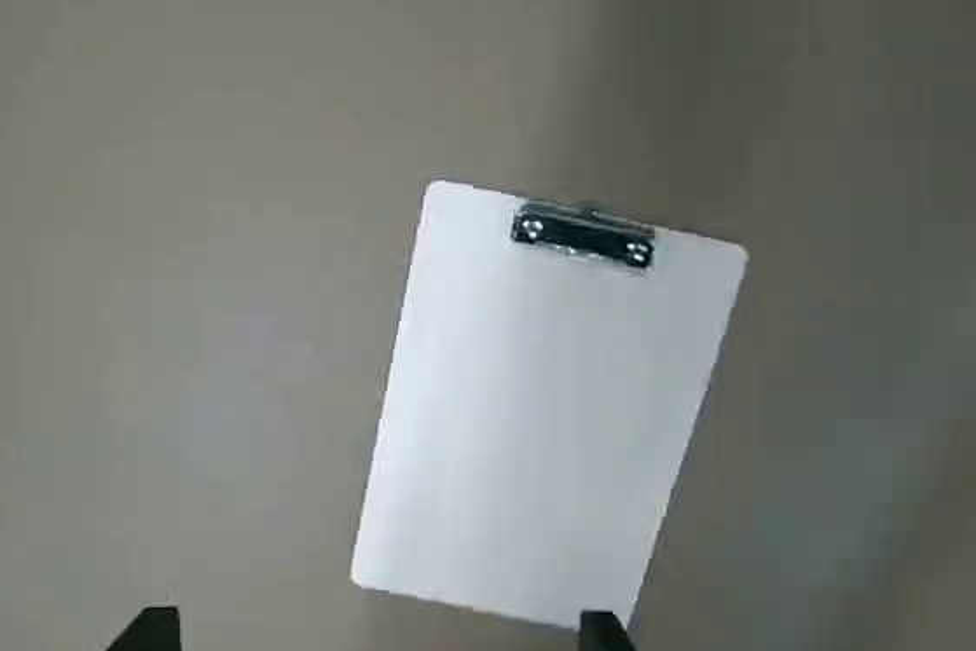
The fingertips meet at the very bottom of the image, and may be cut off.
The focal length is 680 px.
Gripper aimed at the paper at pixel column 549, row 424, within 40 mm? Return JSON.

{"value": false}

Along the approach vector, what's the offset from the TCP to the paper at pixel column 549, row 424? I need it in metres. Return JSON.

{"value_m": 0.343}

